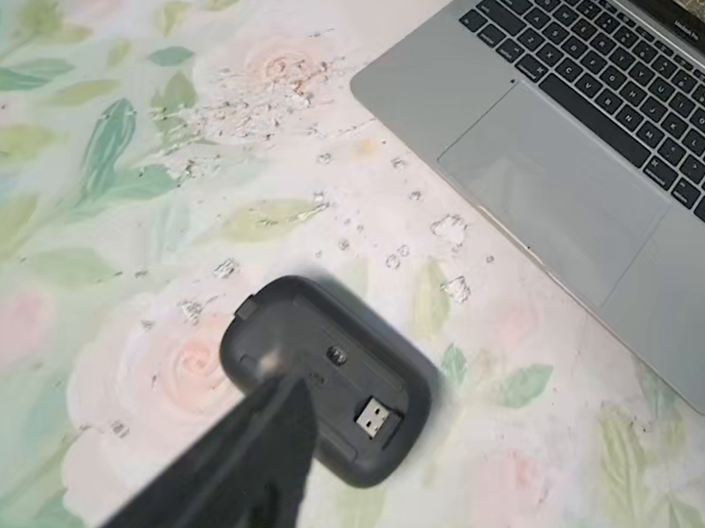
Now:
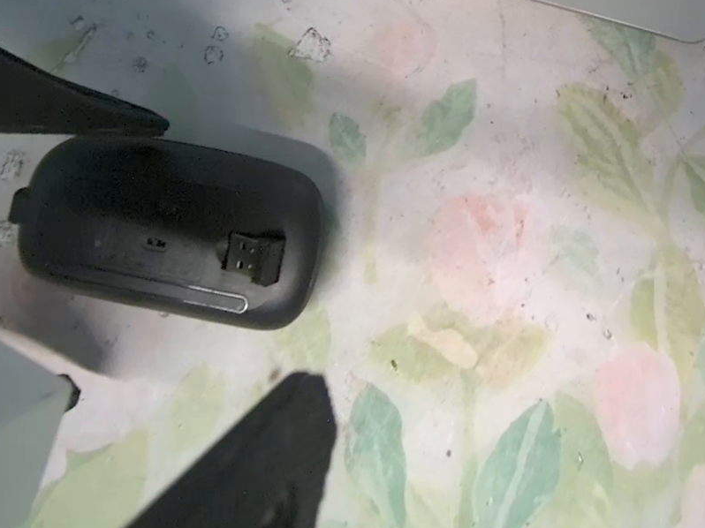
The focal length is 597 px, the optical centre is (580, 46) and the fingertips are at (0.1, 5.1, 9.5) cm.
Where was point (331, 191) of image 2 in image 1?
[433, 400]
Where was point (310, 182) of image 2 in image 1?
[428, 387]
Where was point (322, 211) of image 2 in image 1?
[430, 412]
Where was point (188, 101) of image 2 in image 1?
[363, 286]
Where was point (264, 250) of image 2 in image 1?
[386, 422]
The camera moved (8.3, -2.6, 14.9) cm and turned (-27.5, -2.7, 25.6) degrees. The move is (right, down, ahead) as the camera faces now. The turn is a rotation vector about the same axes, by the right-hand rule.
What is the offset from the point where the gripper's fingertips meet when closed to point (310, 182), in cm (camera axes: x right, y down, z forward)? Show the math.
In image 1: (428, 387)
Lens distortion: small
Corrected for the turn = (428, 387) rotated by (27.5, 2.7, -25.6) degrees = (557, 97)
Disparity in x = 557 - 310 = 247 px
Pixels from centre = 557 - 580 = -23 px
Depth = (focal length * move right - pixels from centre * move ahead) / disparity = (597 * 8.3 - (-23) * 14.9) / 247 = (4955.1 - (-342.7)) / 247 = 5297.8 / 247 = 21.4 cm
Right of the camera ~ -9.8 cm
Down from the camera ~ 4.6 cm
Offset = (right, down, depth) - fingertips = (-9.8, 4.6, 21.4) - (0.1, 5.1, 9.5) = (-9.9, -0.5, 11.9) cm
Between the fingers? no
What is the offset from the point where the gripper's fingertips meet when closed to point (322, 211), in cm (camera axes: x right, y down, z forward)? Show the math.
In image 1: (430, 412)
Lens distortion: small
Corrected for the turn = (430, 412) rotated by (27.5, 2.7, -25.6) degrees = (567, 112)
Disparity in x = 567 - 322 = 245 px
Pixels from centre = 567 - 580 = -13 px
Depth = (focal length * move right - pixels from centre * move ahead) / disparity = (597 * 8.3 - (-13) * 14.9) / 245 = (4955.1 - (-193.7)) / 245 = 5148.8 / 245 = 21.0 cm
Right of the camera ~ -9.1 cm
Down from the camera ~ 5.4 cm
Offset = (right, down, depth) - fingertips = (-9.1, 5.4, 21.0) - (0.1, 5.1, 9.5) = (-9.2, 0.3, 11.5) cm
Between the fingers? no
